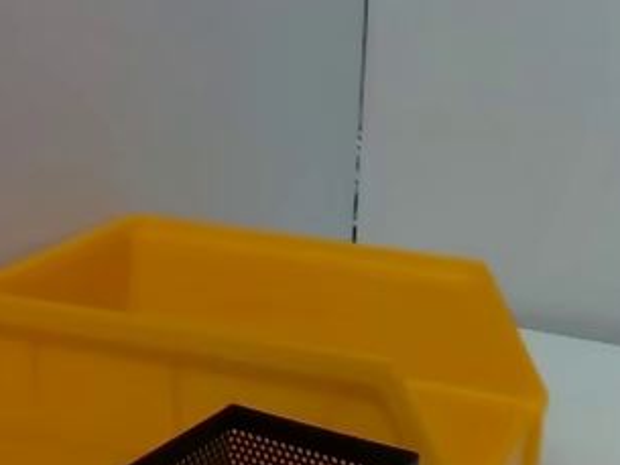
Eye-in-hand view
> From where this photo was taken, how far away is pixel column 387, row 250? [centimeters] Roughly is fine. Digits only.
58
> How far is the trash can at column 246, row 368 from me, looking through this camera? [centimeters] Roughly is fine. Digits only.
46
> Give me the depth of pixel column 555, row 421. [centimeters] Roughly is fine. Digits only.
69
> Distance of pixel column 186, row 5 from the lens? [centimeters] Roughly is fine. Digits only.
64
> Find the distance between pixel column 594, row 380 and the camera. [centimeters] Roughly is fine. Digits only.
75
